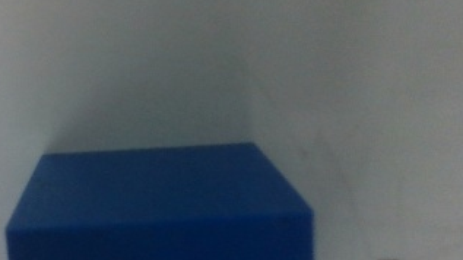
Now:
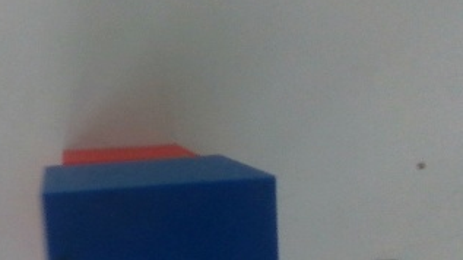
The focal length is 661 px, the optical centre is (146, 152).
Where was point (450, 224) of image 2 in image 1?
out of view
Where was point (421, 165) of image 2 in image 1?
out of view
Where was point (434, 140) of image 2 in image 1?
out of view
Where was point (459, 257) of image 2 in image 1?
out of view
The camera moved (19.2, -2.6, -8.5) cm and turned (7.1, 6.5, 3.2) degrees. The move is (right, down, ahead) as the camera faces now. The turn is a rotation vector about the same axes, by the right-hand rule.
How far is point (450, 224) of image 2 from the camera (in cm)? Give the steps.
Match in image 1: out of view, so can't triangulate
Depth ≈ 28.4 cm
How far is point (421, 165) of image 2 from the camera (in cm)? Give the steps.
Match in image 1: out of view, so can't triangulate
Depth ≈ 28.1 cm
